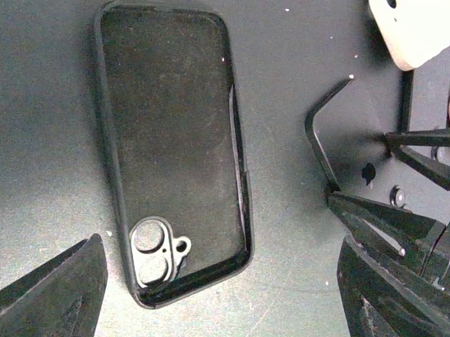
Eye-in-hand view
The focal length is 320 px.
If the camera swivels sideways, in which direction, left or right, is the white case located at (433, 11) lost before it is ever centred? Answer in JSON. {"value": "left"}
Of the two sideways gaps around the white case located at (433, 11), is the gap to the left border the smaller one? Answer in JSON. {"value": "no"}
